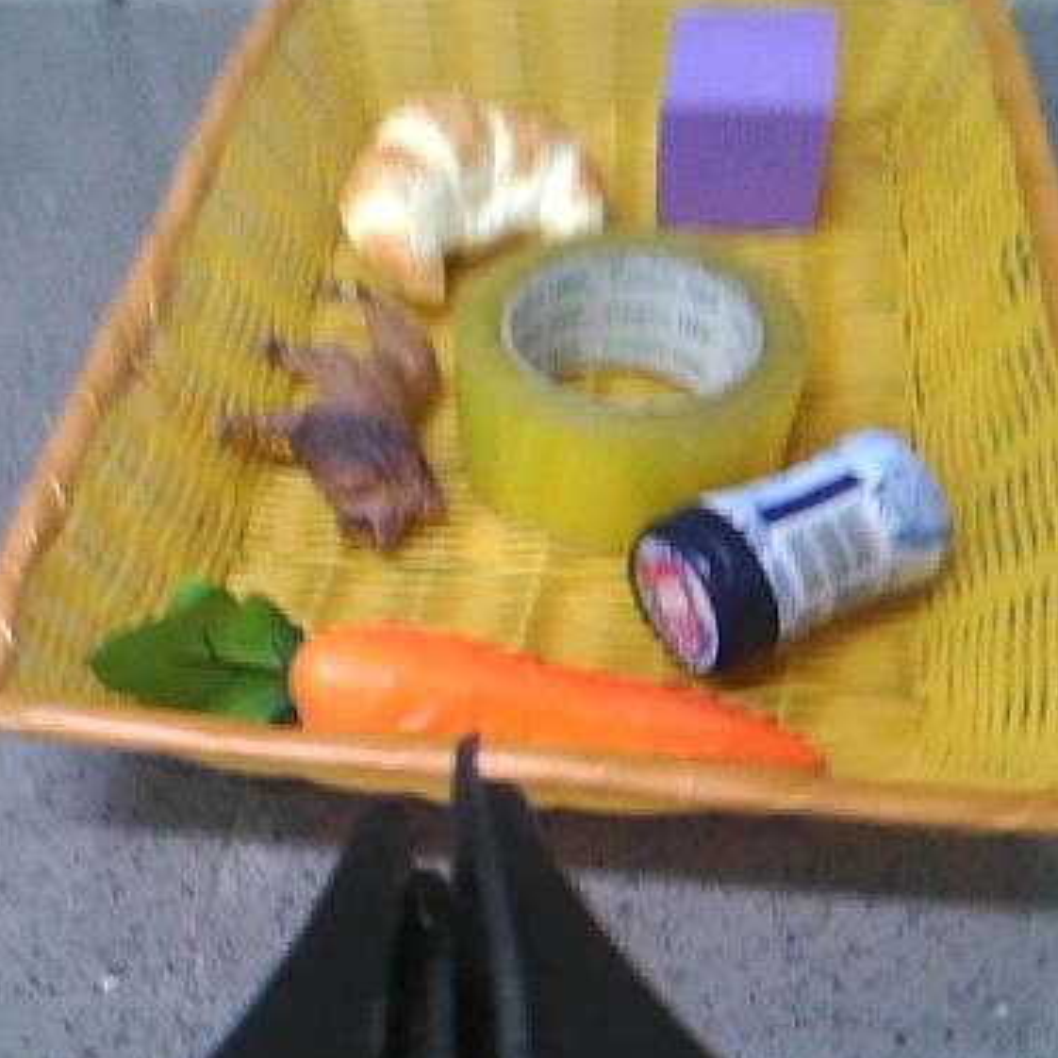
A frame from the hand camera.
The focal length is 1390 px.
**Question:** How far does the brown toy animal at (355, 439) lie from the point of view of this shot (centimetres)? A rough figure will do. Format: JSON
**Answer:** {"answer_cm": 43}

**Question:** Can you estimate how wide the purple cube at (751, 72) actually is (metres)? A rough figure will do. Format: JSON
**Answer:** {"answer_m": 0.06}

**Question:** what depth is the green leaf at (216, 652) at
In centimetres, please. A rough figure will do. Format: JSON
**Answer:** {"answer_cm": 37}

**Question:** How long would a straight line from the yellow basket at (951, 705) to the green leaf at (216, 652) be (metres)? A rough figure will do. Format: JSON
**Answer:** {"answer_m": 0.20}

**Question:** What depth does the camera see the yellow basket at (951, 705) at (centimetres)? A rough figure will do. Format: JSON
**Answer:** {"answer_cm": 38}

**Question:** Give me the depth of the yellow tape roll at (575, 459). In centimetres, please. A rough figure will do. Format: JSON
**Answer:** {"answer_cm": 41}

